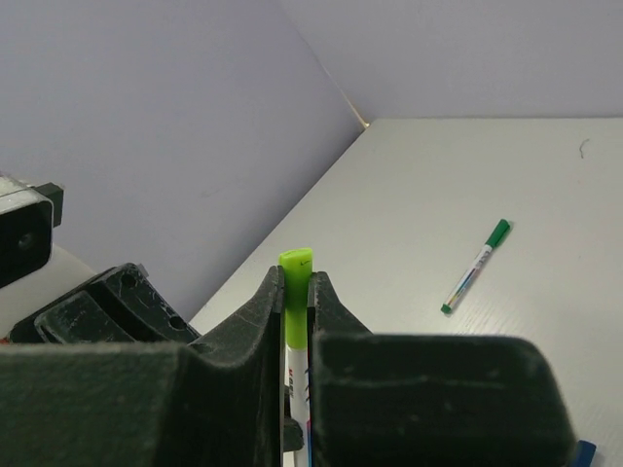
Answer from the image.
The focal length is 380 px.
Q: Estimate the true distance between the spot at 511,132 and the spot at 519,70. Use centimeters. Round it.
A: 9
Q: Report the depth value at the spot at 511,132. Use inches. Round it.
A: 23
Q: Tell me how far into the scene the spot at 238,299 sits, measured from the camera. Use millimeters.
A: 733
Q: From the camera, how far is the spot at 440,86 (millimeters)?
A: 660
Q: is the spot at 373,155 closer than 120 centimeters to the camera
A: yep
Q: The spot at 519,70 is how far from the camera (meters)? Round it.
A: 0.53
